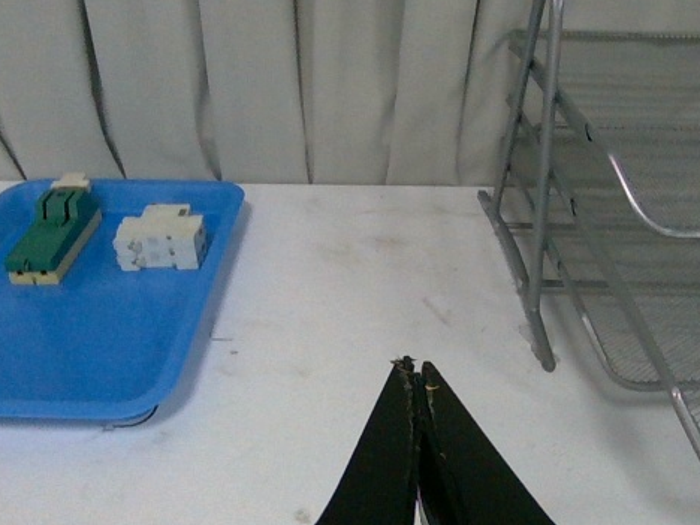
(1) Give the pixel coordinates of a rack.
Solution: x=542, y=181
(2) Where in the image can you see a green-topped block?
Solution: x=54, y=234
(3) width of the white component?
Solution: Approx. 3.3 in.
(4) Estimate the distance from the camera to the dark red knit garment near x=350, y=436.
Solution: There isn't a dark red knit garment in this view.
